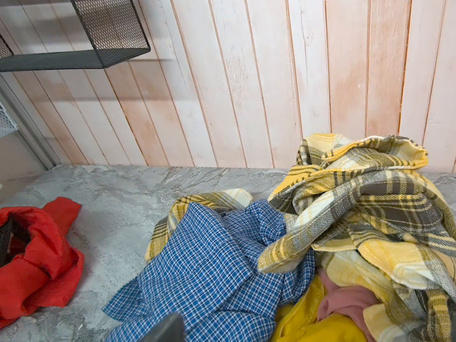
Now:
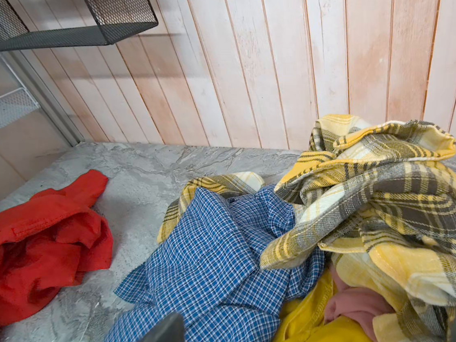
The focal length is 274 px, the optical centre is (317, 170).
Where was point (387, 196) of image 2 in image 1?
[372, 198]
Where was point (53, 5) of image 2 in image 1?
[40, 30]
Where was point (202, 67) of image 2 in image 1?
[190, 91]
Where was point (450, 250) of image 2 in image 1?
[427, 243]
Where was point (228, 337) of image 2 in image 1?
[225, 341]
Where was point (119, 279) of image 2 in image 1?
[105, 299]
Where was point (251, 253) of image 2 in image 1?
[246, 260]
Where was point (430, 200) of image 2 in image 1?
[408, 199]
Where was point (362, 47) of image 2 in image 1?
[343, 74]
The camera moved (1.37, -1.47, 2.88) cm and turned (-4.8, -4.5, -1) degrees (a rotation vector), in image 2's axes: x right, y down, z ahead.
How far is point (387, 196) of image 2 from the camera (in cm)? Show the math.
Same point in image 1: (372, 198)
Lens distortion: small
With the camera's turn undone = (372, 198) rotated by (4.8, 4.5, 1) degrees = (394, 176)
Parallax in y = 176 - 196 = -20 px
Pixels from centre = 176 - 170 = 6 px
Depth = (focal length * move down - pixels from centre * move ahead) / parallax = (274 * (-1.47) - 6 * 2.88) / (-20) = (-402.78 - 17.28) / (-20) = -420.06 / (-20) = 21.0 cm
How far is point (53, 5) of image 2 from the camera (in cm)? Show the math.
Same point in image 1: (40, 30)
Lens distortion: small, but non-square pixels can throw off triangulation
Estimated depth ≈ 55.5 cm
